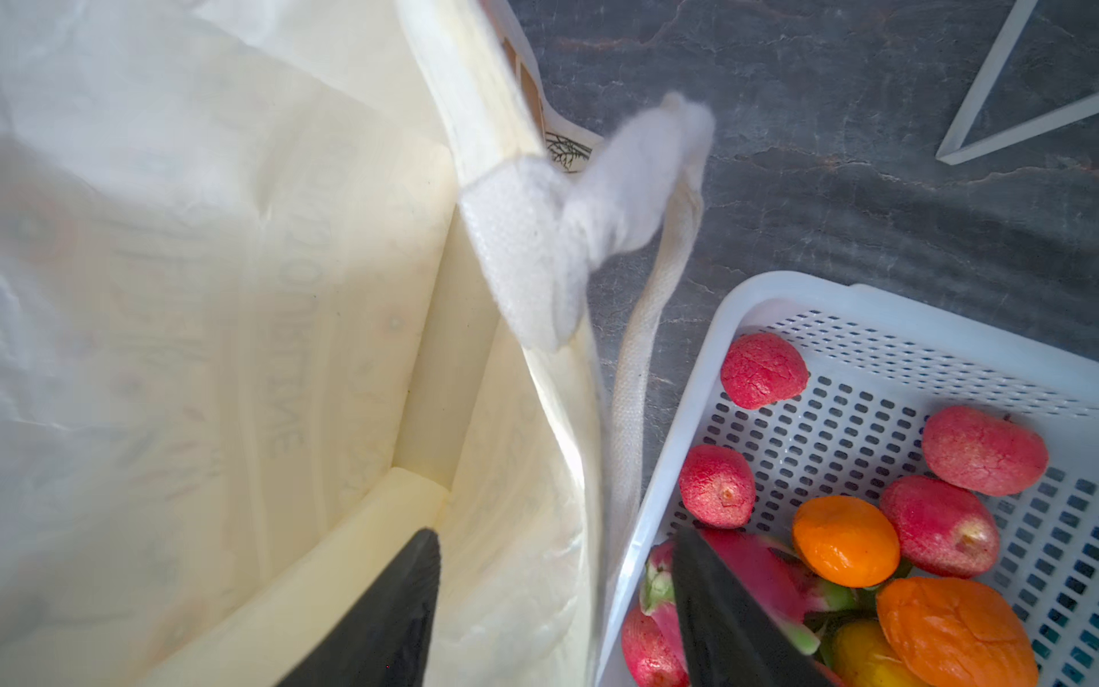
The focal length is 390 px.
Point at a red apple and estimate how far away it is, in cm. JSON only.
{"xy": [940, 518], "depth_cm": 25.1}
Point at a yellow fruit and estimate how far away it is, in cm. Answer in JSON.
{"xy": [868, 664], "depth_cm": 26.0}
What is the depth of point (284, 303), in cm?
23.0
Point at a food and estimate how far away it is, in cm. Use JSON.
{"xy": [986, 454], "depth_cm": 24.2}
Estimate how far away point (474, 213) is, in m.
0.075
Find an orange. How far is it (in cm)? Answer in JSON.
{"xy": [845, 537], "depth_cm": 25.7}
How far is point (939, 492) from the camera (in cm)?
26.1
